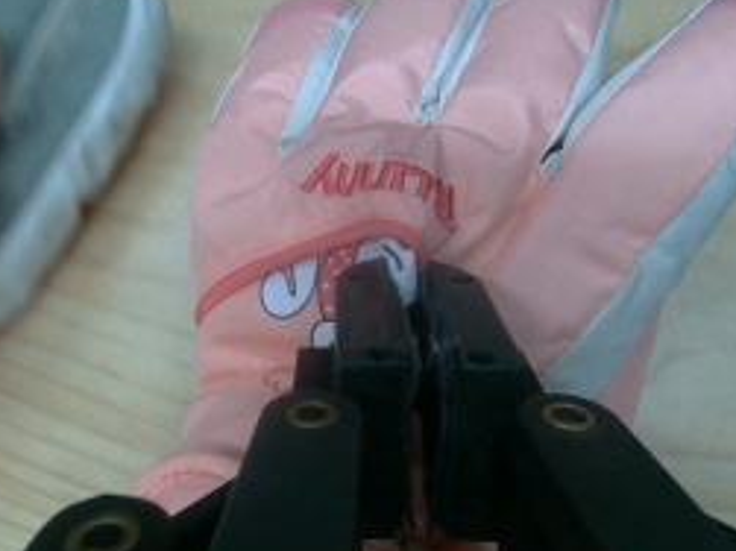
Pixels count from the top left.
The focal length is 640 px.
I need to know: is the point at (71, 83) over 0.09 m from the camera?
yes

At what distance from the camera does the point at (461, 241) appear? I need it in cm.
Looks like 12.3 cm.

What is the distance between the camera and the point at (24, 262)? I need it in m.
0.152 m from the camera.

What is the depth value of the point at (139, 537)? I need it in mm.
It's 55 mm away.

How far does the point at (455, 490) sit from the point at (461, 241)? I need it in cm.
Roughly 5.5 cm in a straight line.

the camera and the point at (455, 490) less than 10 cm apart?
yes

